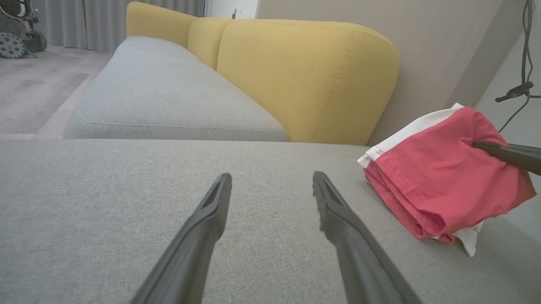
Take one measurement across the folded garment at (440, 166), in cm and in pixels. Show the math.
Actual span ≈ 16.1 cm
Endpoints: (407, 124), (483, 221)
Span in pixels = √((483 - 407)² + (221 - 124)²) = 123 px
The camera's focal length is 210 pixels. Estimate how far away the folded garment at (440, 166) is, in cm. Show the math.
Depth = focal length × actual span / span in pixels = 210 × 16.1 / 123 = 27.5 cm
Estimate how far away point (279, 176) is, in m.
0.302
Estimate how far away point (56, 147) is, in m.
0.249
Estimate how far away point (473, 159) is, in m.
0.255
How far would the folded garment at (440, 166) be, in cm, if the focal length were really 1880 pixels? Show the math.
Depth = focal length × actual span / span in pixels = 1880 × 16.1 / 123 = 246.1 cm
